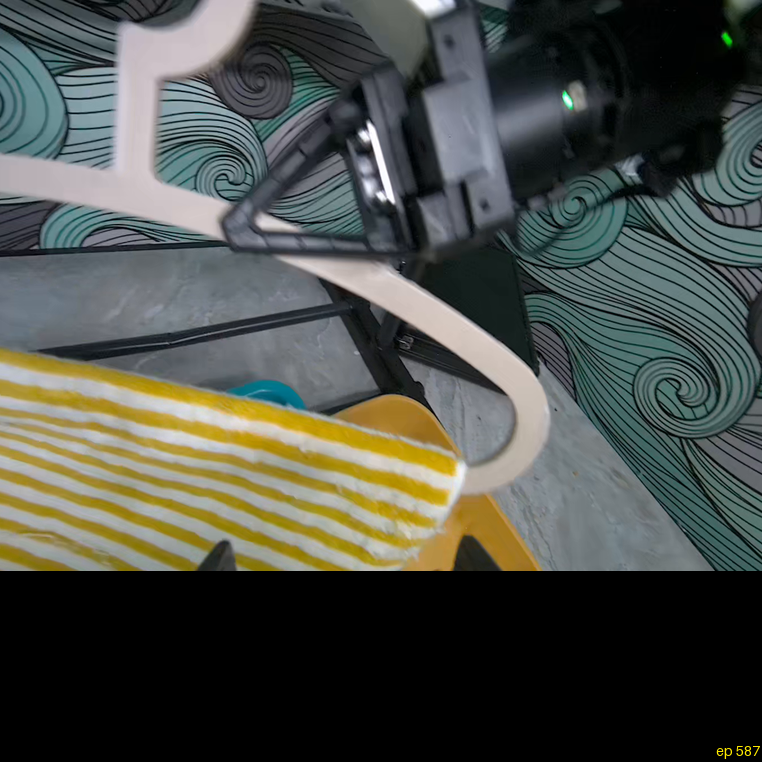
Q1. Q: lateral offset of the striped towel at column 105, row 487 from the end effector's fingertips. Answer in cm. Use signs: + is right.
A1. -11.9

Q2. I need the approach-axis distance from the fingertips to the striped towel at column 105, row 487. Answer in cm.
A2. 7.4

